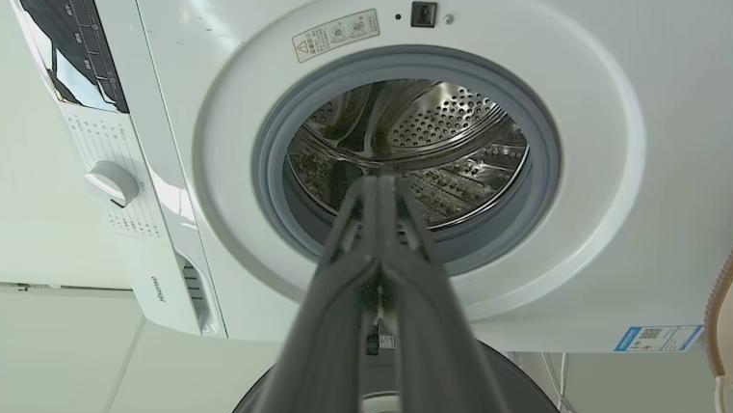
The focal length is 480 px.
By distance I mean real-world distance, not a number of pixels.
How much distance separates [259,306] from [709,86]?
22.99 inches

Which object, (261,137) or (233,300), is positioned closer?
(261,137)

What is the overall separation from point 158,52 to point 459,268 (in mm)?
441

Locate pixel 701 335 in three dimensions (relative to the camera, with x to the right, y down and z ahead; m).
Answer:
(0.516, 0.199, 0.735)

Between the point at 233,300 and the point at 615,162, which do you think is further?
the point at 233,300

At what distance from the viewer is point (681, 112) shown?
446 mm

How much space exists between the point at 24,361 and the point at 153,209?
4.043 ft

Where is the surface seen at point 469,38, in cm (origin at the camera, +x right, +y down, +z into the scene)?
(9.3, -15.3, 42.1)

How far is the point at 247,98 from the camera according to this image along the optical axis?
465mm

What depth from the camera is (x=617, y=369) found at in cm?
101.8

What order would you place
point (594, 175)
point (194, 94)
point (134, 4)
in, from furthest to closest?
1. point (594, 175)
2. point (194, 94)
3. point (134, 4)

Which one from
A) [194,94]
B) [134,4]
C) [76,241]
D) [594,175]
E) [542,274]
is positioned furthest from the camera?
[76,241]

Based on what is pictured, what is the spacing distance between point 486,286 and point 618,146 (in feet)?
0.864

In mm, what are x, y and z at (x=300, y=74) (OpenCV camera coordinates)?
(-64, -126, 449)

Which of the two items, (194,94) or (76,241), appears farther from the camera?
(76,241)

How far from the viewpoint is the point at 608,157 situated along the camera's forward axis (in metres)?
0.503

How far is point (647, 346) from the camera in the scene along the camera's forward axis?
73.3cm

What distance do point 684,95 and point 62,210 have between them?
1471 millimetres

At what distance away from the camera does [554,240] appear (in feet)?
1.955

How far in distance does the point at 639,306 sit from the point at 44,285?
1761 mm

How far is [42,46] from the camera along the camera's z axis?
0.430m

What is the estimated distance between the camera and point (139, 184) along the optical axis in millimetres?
533

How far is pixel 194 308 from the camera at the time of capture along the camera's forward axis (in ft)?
2.227
